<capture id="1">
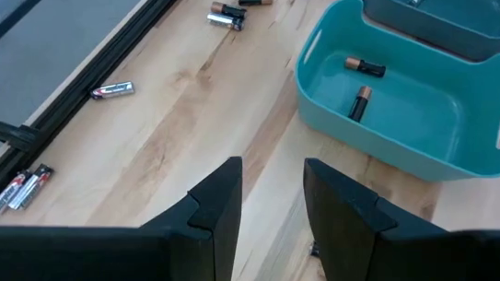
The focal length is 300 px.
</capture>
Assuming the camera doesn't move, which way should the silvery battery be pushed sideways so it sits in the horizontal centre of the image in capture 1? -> right
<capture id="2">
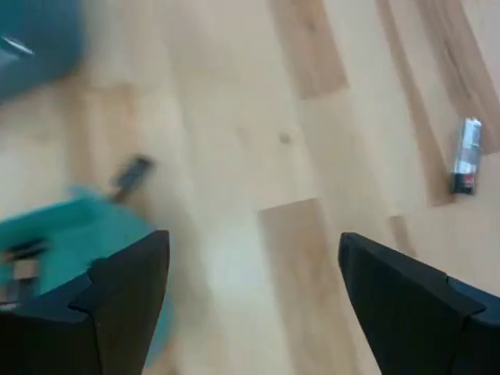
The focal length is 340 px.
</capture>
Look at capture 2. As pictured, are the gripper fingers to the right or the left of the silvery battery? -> left
